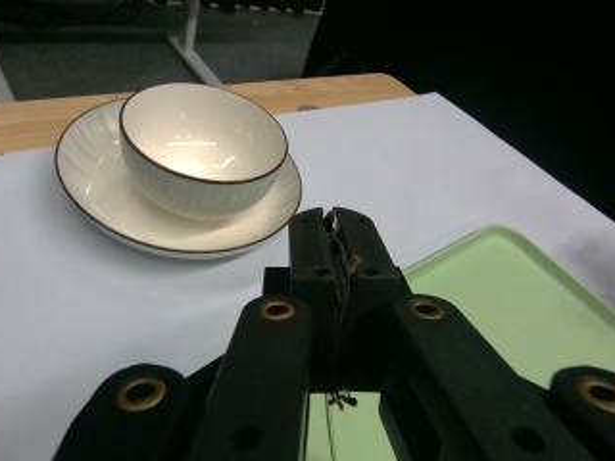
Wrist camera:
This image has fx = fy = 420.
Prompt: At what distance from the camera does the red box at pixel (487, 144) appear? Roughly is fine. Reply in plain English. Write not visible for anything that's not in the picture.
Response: not visible

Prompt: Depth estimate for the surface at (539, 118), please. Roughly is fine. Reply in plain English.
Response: Maybe 1043 mm.

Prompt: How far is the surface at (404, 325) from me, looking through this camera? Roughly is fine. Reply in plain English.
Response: 71 mm from the camera.

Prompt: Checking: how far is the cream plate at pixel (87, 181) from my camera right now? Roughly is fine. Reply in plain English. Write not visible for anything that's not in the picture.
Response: I'd estimate 289 mm.

